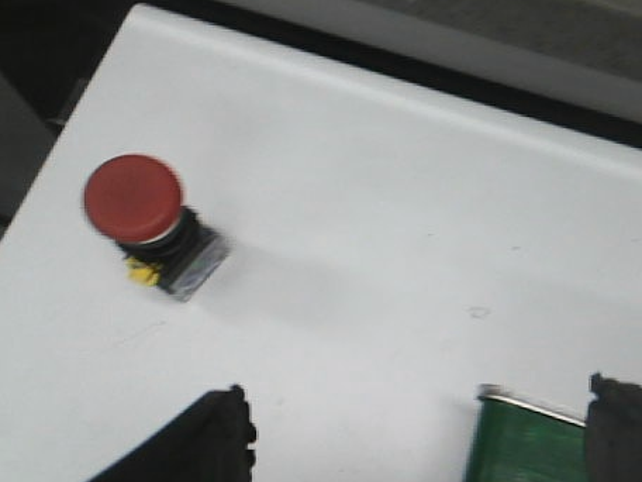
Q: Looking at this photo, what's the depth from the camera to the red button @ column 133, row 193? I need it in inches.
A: 10.6
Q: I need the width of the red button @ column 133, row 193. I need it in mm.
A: 36
